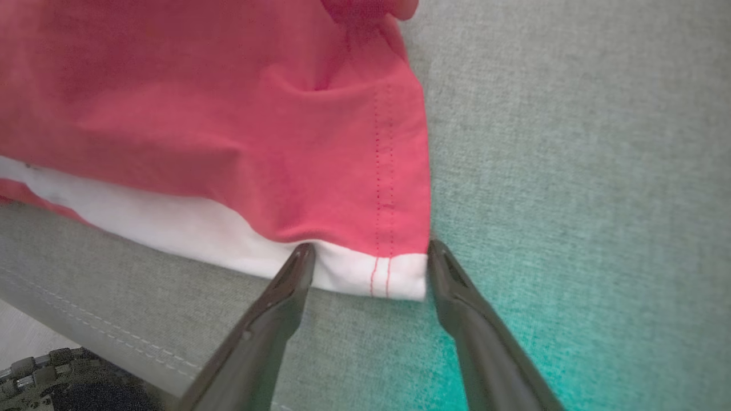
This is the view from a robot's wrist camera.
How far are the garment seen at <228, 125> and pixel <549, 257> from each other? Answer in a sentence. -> My estimate is 11.8 centimetres.
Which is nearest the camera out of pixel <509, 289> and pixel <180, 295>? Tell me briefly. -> Should be pixel <509, 289>.
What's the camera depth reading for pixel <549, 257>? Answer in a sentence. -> Pixel <549, 257> sits about 9.0 centimetres away.
